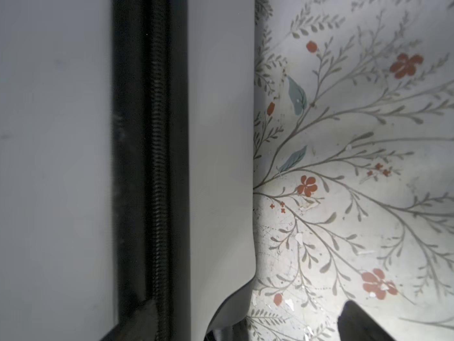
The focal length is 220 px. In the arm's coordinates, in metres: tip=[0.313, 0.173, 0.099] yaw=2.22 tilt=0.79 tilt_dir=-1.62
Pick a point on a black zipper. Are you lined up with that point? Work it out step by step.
Black zipper: pixel (157, 168)
Going straight down, the gripper lands at: (316, 260)
Gap right in the image: about -0.034 m
Gap up in the image: about 0.060 m
Image right, in the arm's axes = (cos(yaw), sin(yaw)) = (cos(2.22), sin(2.22)) = (-0.605, 0.797)
Image up, in the arm's axes = (-sin(yaw), cos(yaw)) = (-0.797, -0.605)
Move = gap right * image right + gap up * image up = -0.034 * (-0.605, 0.797) + 0.060 * (-0.797, -0.605) = (-0.027, -0.063) m
Goal = tip + move = (0.313, 0.173) + (-0.027, -0.063) = (0.286, 0.110) m
Distance to move = sqrt((-0.027)^2 + (-0.063)^2) = 0.069 m
Lined up (within 0.02 m)? 0.069 >= 0.02, so no
